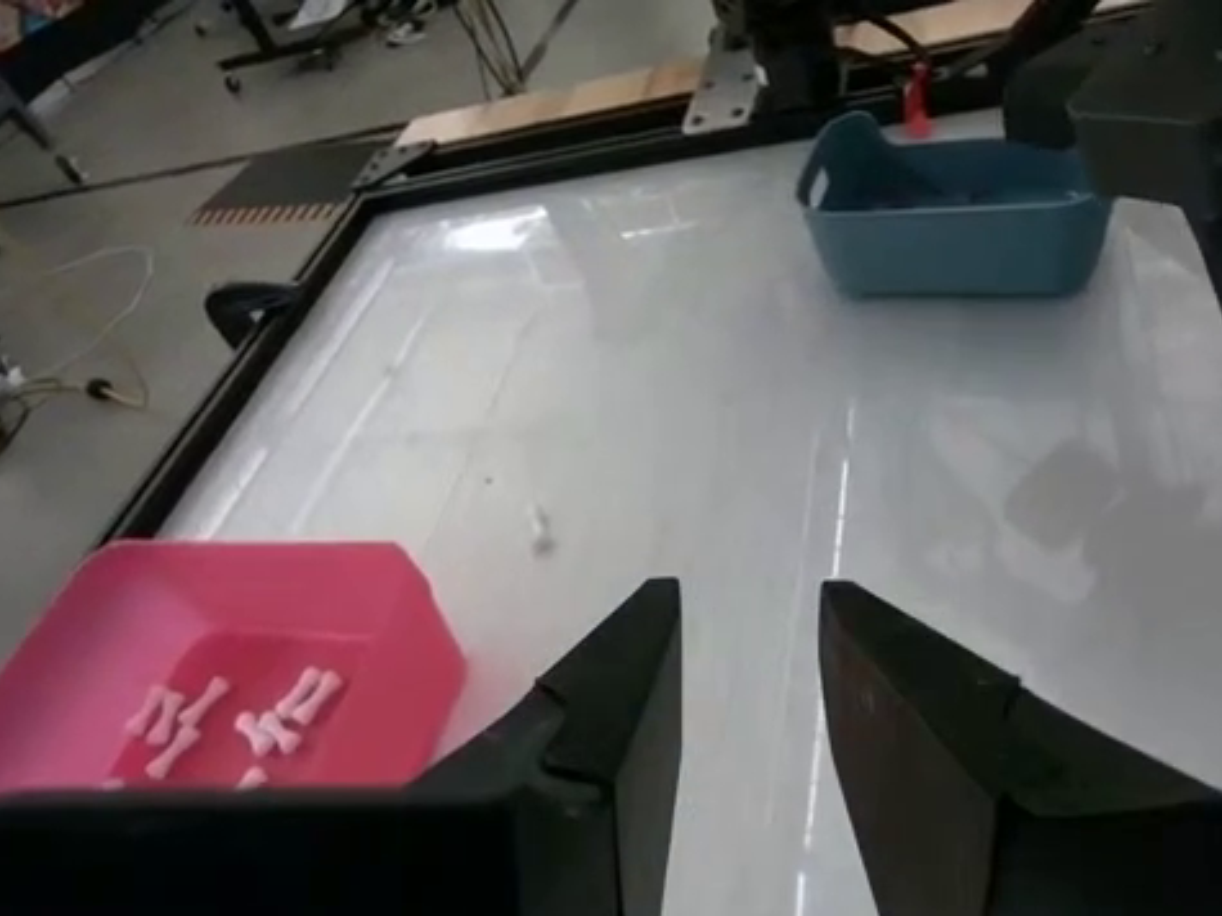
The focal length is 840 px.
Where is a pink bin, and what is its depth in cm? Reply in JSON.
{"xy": [173, 616], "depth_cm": 40.6}
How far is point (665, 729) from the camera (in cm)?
8.2
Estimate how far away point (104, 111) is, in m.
4.441
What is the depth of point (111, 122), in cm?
424.7
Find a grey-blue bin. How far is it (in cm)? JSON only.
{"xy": [968, 217], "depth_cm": 38.2}
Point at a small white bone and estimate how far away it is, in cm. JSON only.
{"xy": [312, 708], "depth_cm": 36.5}
